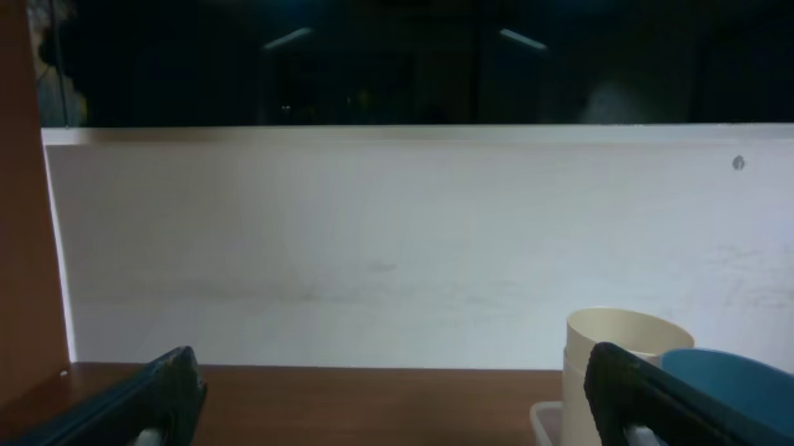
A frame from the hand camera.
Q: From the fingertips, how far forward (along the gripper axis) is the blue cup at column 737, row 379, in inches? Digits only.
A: 4.8
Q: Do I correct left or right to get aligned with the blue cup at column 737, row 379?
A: right
